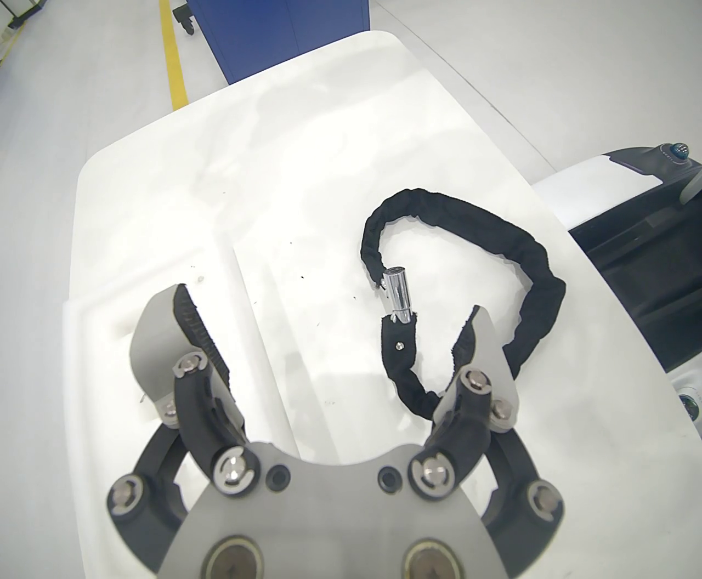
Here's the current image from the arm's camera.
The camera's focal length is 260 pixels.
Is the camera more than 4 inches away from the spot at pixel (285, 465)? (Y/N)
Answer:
N
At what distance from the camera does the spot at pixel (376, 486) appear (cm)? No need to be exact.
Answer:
approx. 6 centimeters
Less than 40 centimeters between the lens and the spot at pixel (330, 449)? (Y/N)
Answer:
Y
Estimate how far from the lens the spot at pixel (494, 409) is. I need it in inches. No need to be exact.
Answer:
approx. 3 inches
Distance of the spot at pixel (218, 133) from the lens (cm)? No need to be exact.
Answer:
approx. 41 centimeters
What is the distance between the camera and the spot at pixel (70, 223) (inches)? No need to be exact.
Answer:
approx. 49 inches
